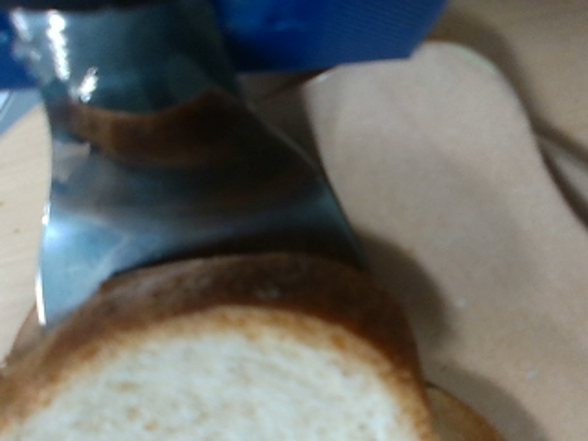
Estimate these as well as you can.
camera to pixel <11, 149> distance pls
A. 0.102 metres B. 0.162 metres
A. 0.102 metres

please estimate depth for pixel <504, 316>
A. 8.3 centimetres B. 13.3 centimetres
A. 8.3 centimetres

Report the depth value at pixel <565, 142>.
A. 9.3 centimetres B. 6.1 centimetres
A. 9.3 centimetres

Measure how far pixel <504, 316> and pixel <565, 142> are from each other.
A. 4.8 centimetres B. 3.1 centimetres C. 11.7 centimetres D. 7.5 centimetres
B. 3.1 centimetres

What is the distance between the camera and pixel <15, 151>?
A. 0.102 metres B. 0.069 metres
A. 0.102 metres

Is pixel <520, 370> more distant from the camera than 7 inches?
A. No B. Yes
A. No

